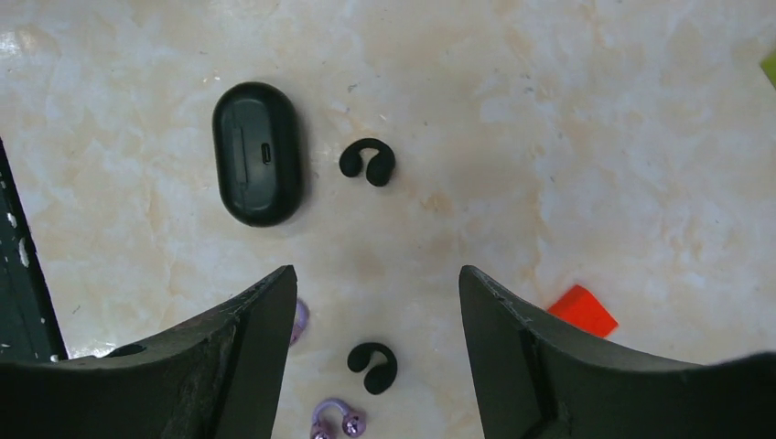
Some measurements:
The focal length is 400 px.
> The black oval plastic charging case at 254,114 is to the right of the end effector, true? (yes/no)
No
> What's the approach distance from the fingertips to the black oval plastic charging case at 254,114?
2.8 in forward.
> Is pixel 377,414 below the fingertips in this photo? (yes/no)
Yes.
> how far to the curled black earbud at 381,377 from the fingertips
Around 3.2 in, I'd say.
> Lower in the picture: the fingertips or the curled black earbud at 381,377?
The curled black earbud at 381,377 is lower in the picture.
